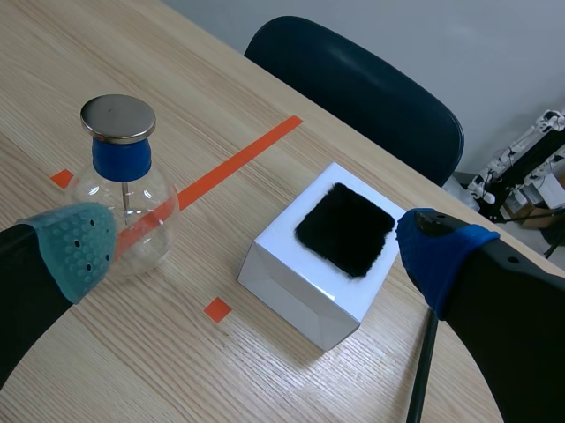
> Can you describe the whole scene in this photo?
A light wood-grain table holds a clear round glass bottle with a metal top and blue neck, next to a white box with a black fuzzy square on top. Strips and small squares of orange-red tape mark the table, and two dark gripper fingers, one with a teal tip and one with a blue tip, reach in from the sides. A dark chair stands behind the table, with some white and black equipment in the background.
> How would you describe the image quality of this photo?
The photo is evenly lit and fairly clear, with slightly soft detail.
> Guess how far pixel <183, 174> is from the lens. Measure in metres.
0.415
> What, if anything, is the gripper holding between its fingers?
Nothing; the gripper is open.
